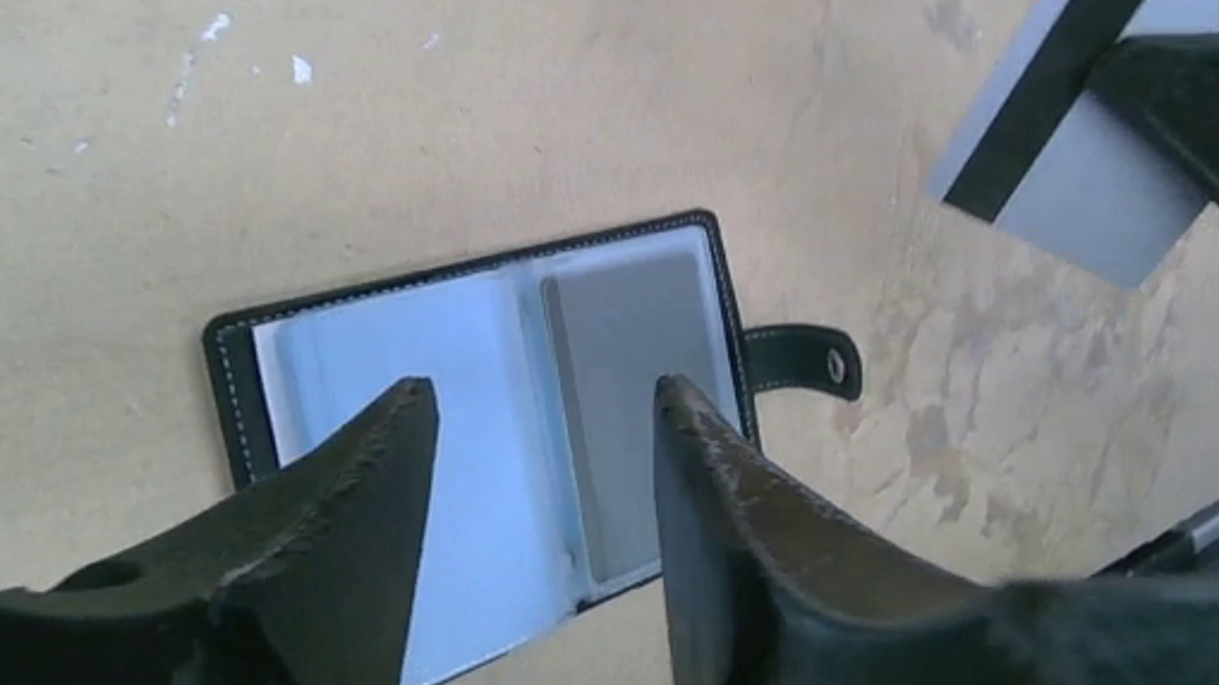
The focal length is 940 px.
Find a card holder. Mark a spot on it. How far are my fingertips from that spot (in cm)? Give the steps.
Where the fingertips would meet: pixel (542, 397), depth ≈ 14.8 cm
Card holder: pixel (547, 341), depth ≈ 25.4 cm
Ahead = object depth − fingertip depth = 25.4 − 14.8 = 10.6 cm
Right of the fingertips ≈ -0.5 cm
Down from the fingertips ≈ 0.2 cm
Distance = √(ahead² + right² + down²) = √(10.6² + (-0.5)² + 0.2²) = 10.6 cm
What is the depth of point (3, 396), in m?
0.192
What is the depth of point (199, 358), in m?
0.214
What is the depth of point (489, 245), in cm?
25.7
